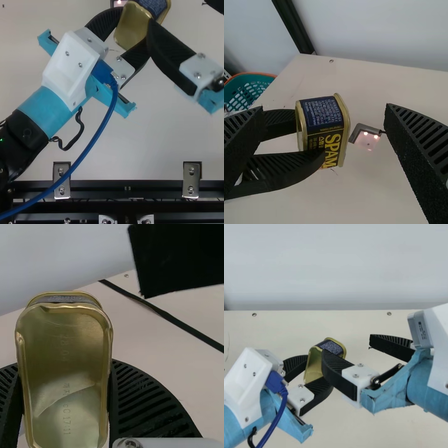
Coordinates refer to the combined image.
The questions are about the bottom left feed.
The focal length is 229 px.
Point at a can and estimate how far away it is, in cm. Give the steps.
Location: (65, 382)
Opposite edges: (19, 375), (109, 373)
Span in pixels = √((109 - 19)² + (375 - 373)²) = 90 px
Real span ≈ 4.5 cm
Distance = focal length × real span / span in pixels = 229 × 4.5 / 90 = 11.4 cm
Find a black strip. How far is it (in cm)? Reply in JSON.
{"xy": [188, 329], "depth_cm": 48.2}
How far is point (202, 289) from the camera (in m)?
0.61
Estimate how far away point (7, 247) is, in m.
0.44
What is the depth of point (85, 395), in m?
0.12
